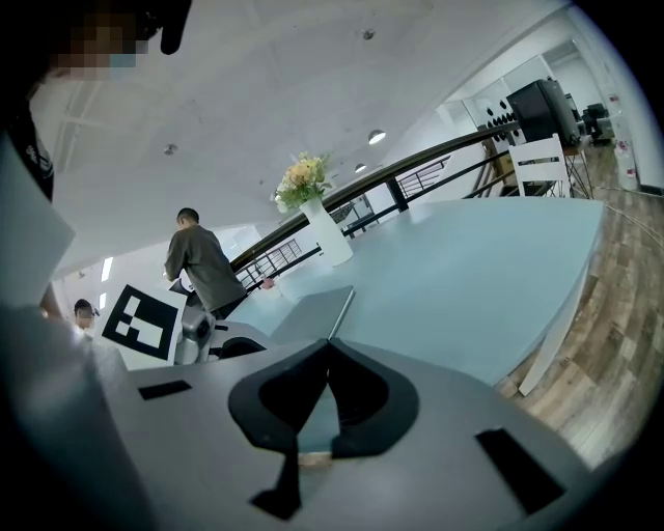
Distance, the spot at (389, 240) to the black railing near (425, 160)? They're about 76.0 cm apart.
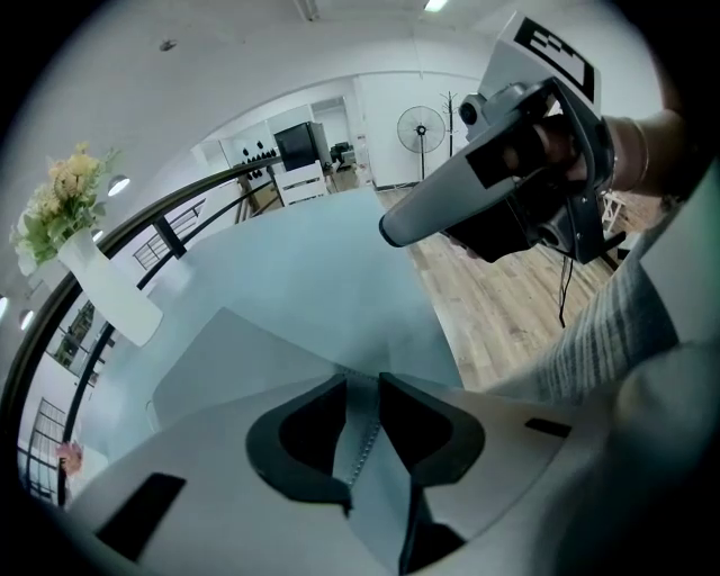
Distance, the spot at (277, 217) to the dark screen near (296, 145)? They're about 139.5 cm apart.
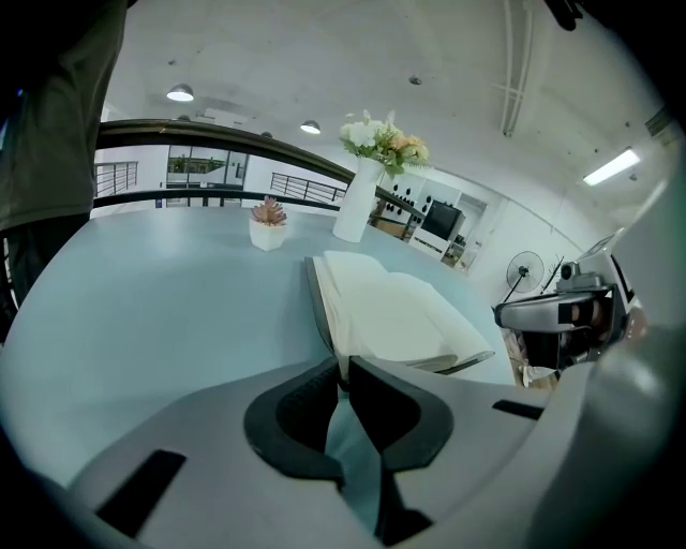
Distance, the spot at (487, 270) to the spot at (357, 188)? They're about 354.7 cm apart.
